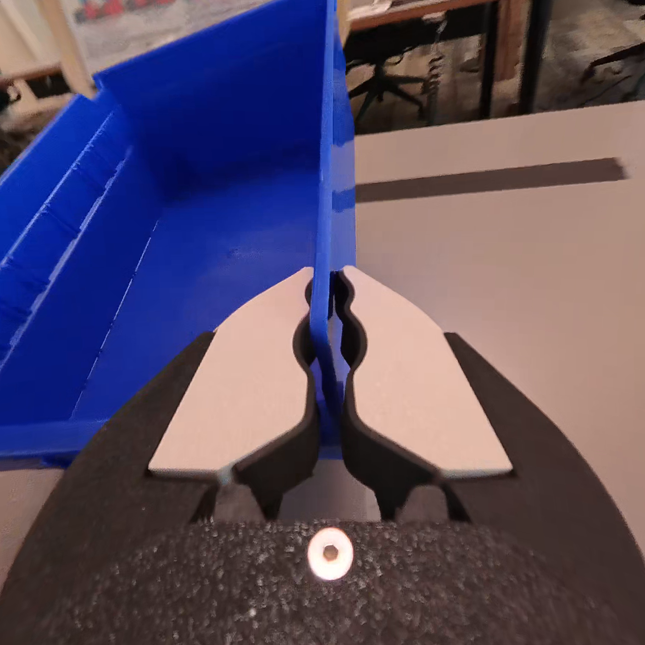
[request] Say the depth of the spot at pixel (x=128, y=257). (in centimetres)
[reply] Its depth is about 29.8 cm.
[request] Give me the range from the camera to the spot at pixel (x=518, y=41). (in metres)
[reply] 2.043 m, roughly.
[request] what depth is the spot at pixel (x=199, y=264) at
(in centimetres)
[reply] It's roughly 28.1 cm from the lens.
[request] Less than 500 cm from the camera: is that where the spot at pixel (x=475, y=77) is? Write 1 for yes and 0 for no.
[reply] 1
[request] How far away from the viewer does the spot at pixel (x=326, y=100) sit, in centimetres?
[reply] Depth: 16.5 cm.
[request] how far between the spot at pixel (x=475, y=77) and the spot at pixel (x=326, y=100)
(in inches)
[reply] Approximately 112.0 in.
